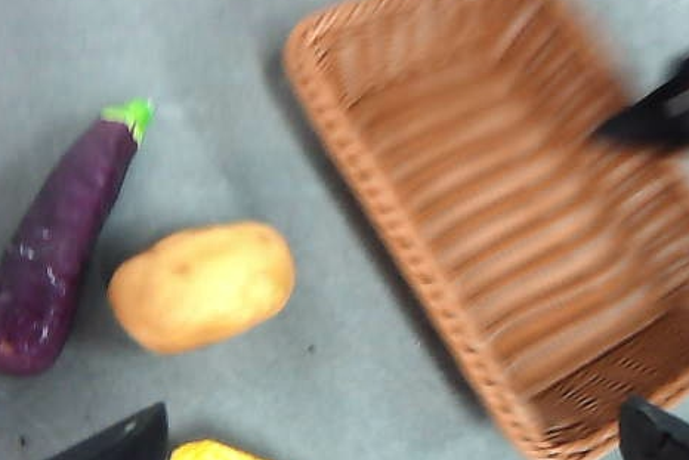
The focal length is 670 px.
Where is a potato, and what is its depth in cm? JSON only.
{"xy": [209, 281], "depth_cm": 32.0}
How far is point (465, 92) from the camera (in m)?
0.497
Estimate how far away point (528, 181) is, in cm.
48.2
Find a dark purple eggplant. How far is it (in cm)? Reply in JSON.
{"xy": [31, 300], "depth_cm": 30.6}
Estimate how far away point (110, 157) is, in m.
0.355
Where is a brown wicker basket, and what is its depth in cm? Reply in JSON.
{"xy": [580, 281], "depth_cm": 45.9}
